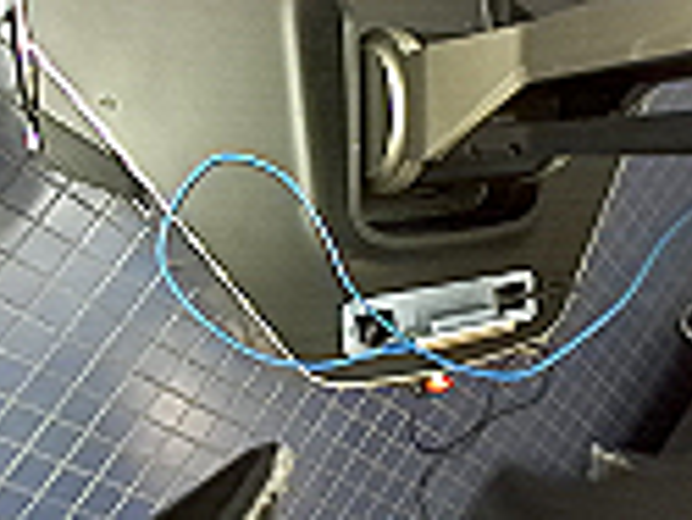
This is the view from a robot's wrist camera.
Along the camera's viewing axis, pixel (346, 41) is 14.8 inches out.
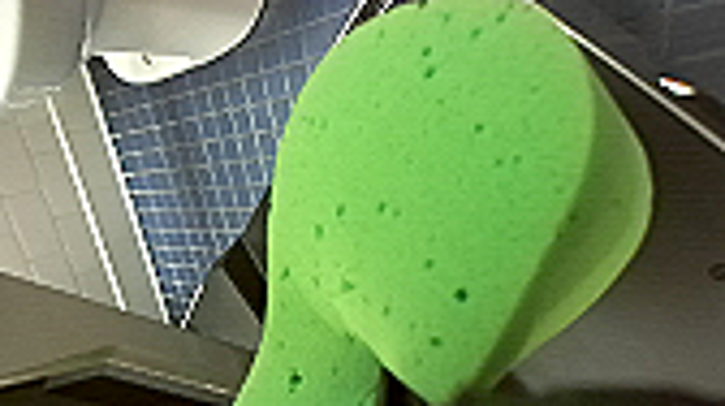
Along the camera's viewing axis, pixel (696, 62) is 15.9 inches out.
